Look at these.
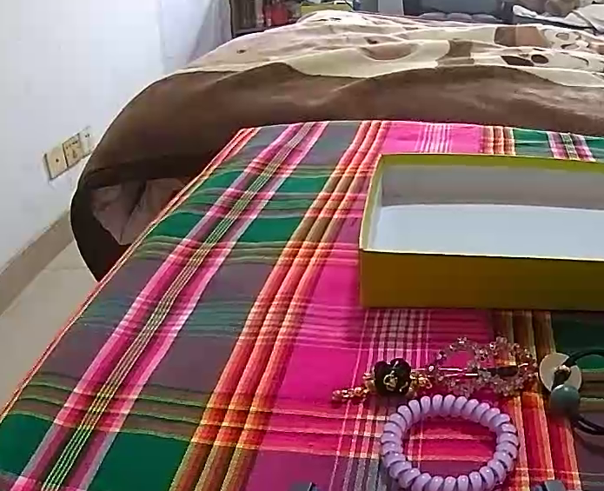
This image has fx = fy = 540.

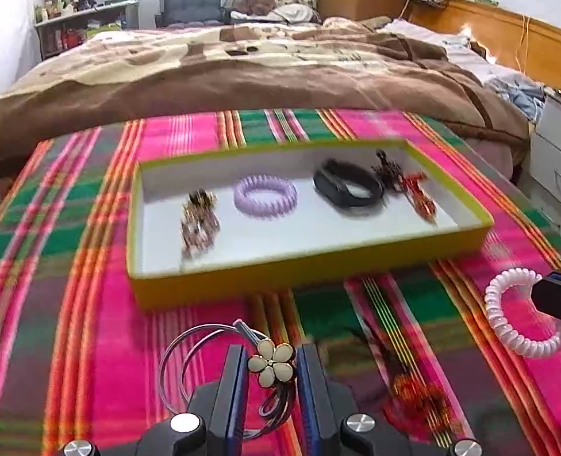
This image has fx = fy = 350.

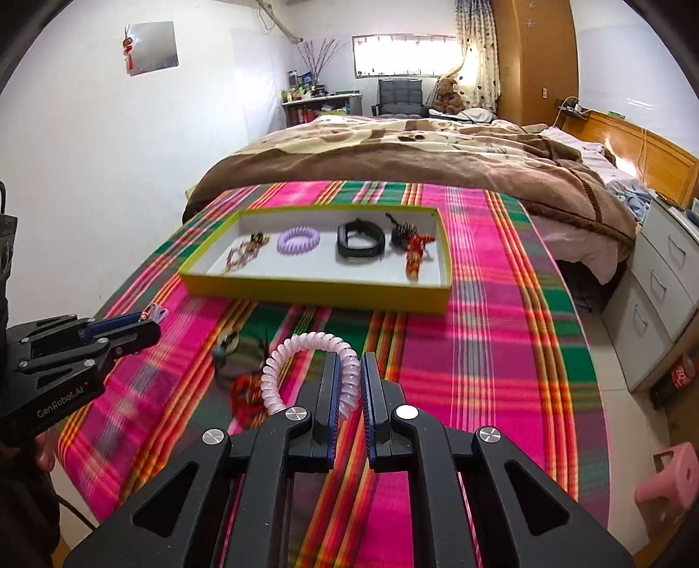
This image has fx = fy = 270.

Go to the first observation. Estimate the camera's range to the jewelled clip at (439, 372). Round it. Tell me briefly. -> Close to 9 in.
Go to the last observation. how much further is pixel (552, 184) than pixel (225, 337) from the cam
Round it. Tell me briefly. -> Roughly 16 in farther from the camera.
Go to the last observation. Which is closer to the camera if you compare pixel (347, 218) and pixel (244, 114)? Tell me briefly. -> Going with pixel (347, 218).
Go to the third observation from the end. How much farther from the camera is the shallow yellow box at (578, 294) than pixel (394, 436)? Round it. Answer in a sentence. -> Depth difference is 2 in.
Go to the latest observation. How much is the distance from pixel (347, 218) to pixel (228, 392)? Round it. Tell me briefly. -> Straight line: 10 in.
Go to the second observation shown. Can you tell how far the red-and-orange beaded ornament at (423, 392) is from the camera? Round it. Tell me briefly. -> About 6 in from the camera.
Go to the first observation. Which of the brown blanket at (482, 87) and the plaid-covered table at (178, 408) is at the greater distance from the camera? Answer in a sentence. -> It would be the brown blanket.
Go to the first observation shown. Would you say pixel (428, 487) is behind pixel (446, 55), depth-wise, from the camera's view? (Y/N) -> N.
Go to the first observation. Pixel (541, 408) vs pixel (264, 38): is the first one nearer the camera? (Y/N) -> Y.
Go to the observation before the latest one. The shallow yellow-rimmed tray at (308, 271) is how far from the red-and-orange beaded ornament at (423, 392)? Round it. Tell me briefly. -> Roughly 4 in in a straight line.
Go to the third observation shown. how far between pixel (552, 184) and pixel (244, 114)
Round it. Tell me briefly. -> About 88 in.
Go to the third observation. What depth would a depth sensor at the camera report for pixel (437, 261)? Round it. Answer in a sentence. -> It's about 11 in away.
